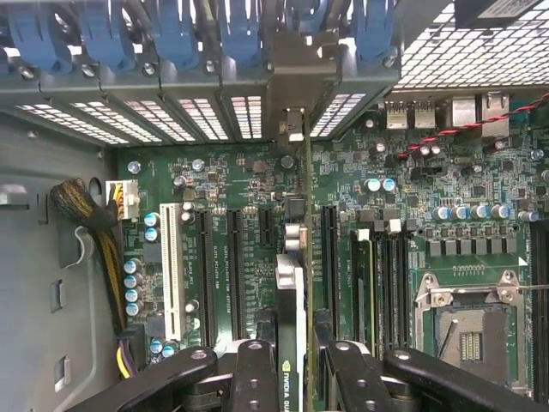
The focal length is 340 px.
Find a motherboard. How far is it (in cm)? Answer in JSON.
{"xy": [425, 245], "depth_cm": 22.5}
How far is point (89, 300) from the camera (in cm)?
19.1
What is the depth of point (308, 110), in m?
0.149
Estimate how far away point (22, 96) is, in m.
0.116
